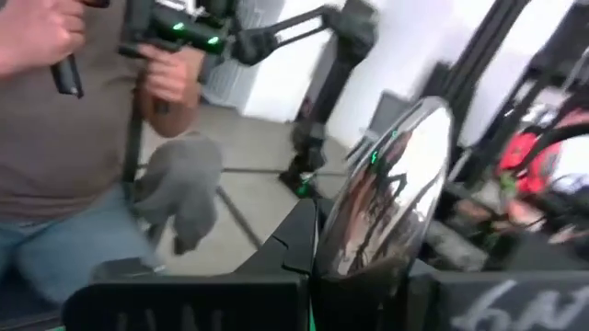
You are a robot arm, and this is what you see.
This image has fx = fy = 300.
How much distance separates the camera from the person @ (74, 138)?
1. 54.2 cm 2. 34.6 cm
1
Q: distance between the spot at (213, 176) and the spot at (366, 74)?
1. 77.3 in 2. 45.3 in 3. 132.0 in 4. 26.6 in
3
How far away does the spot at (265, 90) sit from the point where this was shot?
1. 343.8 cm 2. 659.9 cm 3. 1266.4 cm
1
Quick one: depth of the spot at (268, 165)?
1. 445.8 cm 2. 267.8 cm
2
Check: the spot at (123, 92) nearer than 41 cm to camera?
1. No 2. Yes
1
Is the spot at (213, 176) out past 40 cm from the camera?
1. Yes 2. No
1
